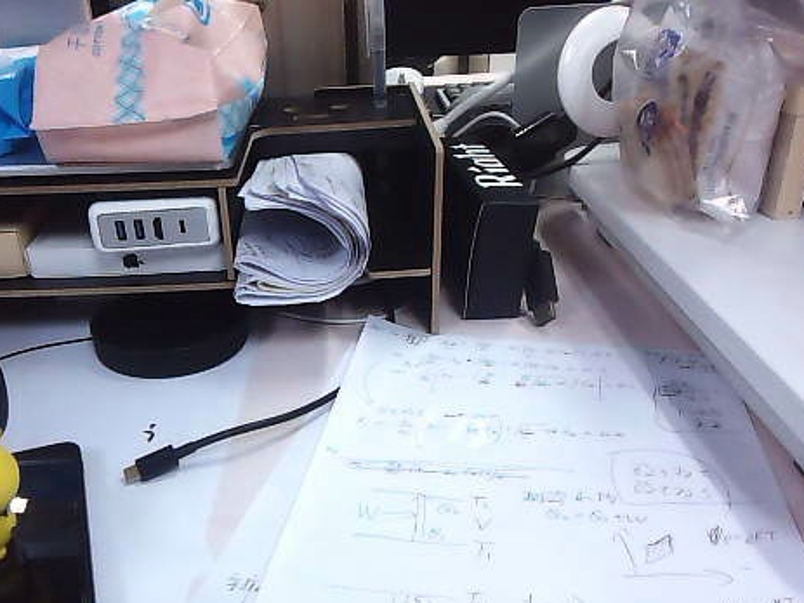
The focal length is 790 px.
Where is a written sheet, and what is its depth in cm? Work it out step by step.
Location: (563, 560)
Endpoints: (282, 537), (787, 537)
Size in the image = 787 - 282 = 505 px
Real size ≈ 20.9 cm
Depth = focal length * real size / size in the image = 790 * 20.9 / 505 = 32.7 cm
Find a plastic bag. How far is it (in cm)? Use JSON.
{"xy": [718, 54], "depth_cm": 45.5}
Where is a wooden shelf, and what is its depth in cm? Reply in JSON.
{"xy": [92, 178], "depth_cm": 46.2}
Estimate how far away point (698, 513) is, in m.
0.342
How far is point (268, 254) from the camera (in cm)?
46.1
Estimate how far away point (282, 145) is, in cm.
51.5
